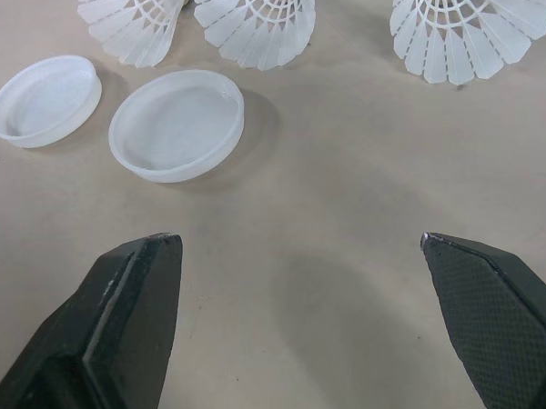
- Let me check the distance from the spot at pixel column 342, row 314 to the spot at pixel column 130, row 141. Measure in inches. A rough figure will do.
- 5 inches.
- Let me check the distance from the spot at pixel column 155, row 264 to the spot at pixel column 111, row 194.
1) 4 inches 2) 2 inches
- 1)
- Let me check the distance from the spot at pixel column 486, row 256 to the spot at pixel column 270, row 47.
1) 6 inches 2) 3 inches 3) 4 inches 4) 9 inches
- 1)
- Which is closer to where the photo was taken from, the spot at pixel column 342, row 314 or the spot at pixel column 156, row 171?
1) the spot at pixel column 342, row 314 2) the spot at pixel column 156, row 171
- 1)
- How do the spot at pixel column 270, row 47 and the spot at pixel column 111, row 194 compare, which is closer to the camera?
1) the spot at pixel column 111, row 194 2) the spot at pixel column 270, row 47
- 1)
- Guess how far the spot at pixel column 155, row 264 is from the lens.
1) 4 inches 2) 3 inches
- 2)
